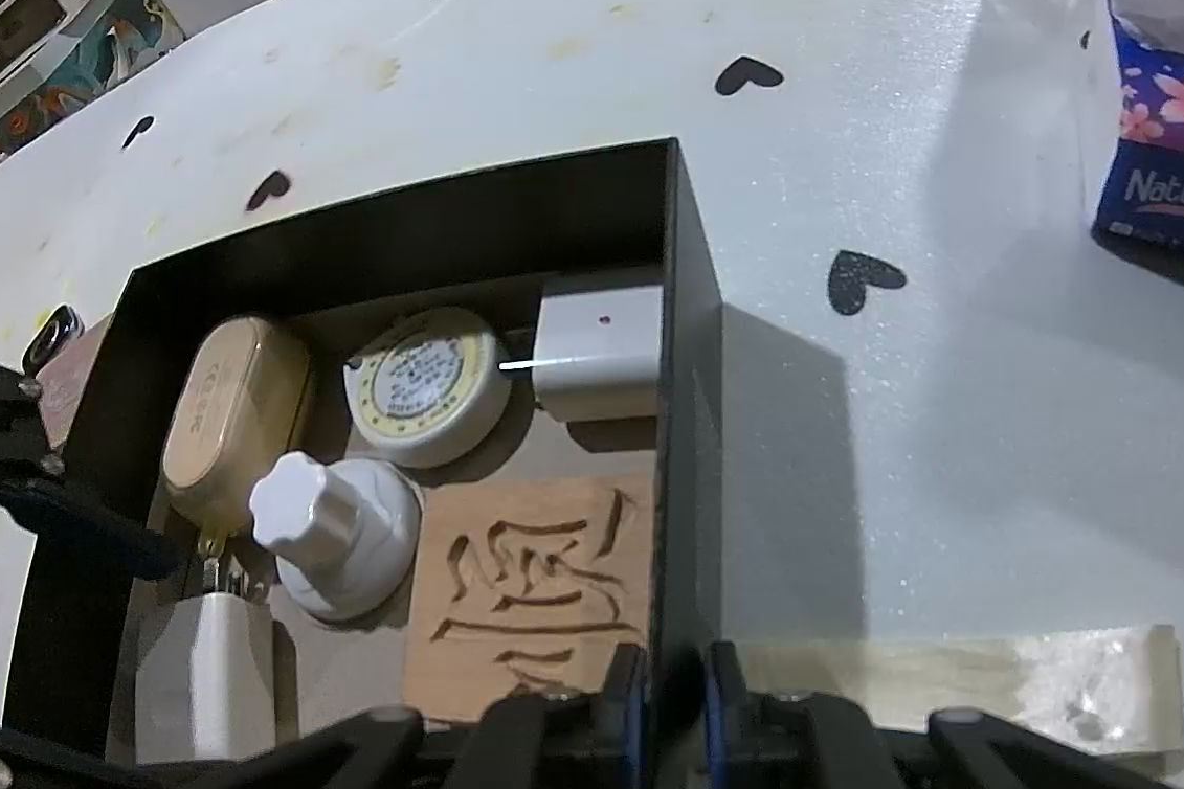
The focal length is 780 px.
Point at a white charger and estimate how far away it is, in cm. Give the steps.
Pixel: (601, 355)
Opposite edges: (579, 290), (589, 422)
Size in the image = sqrt((589 - 579)^2 + (422 - 290)^2) = 132 px
True size ≈ 3.7 cm
Distance from the camera = focal length * true size / size in the image = 780 * 3.7 / 132 = 21.9 cm
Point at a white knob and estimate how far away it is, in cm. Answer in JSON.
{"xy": [340, 521], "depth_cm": 20.4}
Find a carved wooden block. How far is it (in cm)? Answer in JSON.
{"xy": [528, 581], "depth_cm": 19.4}
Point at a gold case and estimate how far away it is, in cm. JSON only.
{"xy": [230, 401], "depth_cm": 21.7}
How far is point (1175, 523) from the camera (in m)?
0.182
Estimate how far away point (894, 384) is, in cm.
21.8
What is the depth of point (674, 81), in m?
0.296
